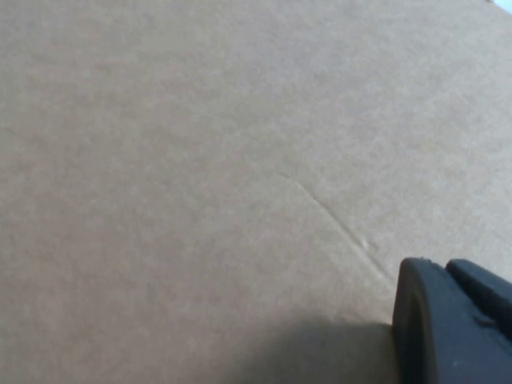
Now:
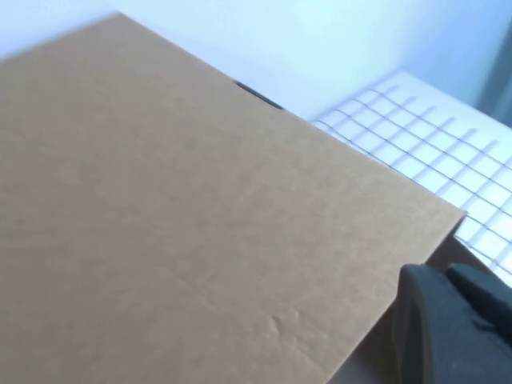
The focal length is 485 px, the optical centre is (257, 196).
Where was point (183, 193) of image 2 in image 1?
[336, 77]
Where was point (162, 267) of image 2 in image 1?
[311, 195]
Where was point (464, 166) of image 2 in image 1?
out of view
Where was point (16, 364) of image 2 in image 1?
[26, 345]
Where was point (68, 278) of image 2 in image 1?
[139, 186]
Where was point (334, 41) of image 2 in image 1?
out of view
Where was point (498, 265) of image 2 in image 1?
out of view
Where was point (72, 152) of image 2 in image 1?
out of view
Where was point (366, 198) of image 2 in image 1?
out of view
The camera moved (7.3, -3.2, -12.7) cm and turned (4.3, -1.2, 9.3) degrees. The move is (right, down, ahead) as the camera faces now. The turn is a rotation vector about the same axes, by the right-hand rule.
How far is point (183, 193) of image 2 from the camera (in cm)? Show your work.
In image 1: (336, 77)
Lens distortion: small
With the camera's turn undone = (336, 77) rotated by (-4.3, 1.2, -9.3) degrees = (328, 103)
Parallax in x = 328 - 183 = 145 px
Pixels from centre = 328 - 257 = 71 px
Depth = (focal length * move right - pixels from centre * move ahead) / parallax = (485 * 7.3 - 71 * (-12.7)) / 145 = (3540.5 - (-901.7)) / 145 = 4442.2 / 145 = 30.6 cm
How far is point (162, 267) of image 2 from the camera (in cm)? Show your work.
In image 1: (311, 195)
Lens distortion: small
With the camera's turn undone = (311, 195) rotated by (-4.3, 1.2, -9.3) degrees = (323, 222)
Parallax in x = 323 - 162 = 161 px
Pixels from centre = 323 - 257 = 66 px
Depth = (focal length * move right - pixels from centre * move ahead) / parallax = (485 * 7.3 - 66 * (-12.7)) / 161 = (3540.5 - (-838.2)) / 161 = 4378.7 / 161 = 27.2 cm
